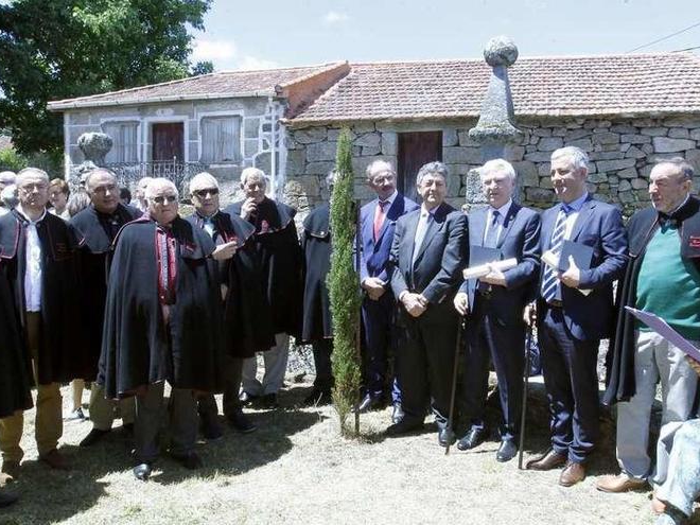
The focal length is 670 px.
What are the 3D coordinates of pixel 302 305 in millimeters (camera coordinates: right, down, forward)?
(-421, 389, 6031)

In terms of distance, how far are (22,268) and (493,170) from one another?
10.5ft

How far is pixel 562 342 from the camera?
4149mm

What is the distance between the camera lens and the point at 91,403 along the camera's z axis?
513 cm

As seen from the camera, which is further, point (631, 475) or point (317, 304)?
point (317, 304)

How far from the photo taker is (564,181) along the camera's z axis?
418cm

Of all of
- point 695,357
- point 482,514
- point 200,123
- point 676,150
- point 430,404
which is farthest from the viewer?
point 200,123

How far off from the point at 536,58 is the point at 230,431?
43.8ft

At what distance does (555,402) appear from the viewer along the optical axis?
4.33 metres

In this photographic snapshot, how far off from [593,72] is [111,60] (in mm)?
15523

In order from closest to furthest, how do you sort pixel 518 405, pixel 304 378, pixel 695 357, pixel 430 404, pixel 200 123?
pixel 695 357
pixel 518 405
pixel 430 404
pixel 304 378
pixel 200 123

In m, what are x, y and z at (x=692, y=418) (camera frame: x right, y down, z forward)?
(1.92, 0.87, 3.71)

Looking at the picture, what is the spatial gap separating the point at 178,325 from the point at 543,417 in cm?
274

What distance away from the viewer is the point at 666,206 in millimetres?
3781

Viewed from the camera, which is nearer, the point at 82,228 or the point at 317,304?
the point at 82,228

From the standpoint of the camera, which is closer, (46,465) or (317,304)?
(46,465)

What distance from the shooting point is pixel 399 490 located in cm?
425

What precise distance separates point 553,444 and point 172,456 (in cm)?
262

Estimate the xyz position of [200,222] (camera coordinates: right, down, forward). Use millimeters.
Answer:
(-1140, -309, 5189)

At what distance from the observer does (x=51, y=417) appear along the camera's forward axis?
185 inches

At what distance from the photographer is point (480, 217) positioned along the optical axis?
4.79m

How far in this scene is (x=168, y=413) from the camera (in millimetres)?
5508

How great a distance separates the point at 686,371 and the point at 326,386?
3.27 meters
